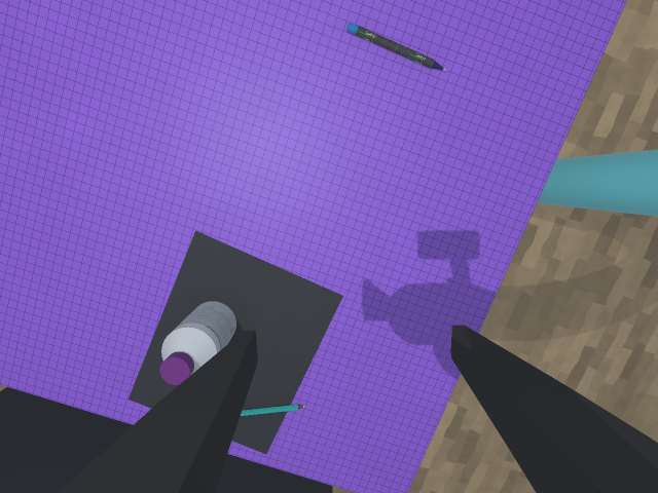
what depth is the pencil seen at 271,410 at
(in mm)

514mm

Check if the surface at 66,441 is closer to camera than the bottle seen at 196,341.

nope

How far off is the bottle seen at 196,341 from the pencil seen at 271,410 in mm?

181mm

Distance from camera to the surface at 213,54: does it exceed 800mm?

nope

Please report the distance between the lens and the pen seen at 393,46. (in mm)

431mm

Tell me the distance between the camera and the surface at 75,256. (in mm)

484mm

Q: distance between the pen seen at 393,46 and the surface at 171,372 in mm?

430mm

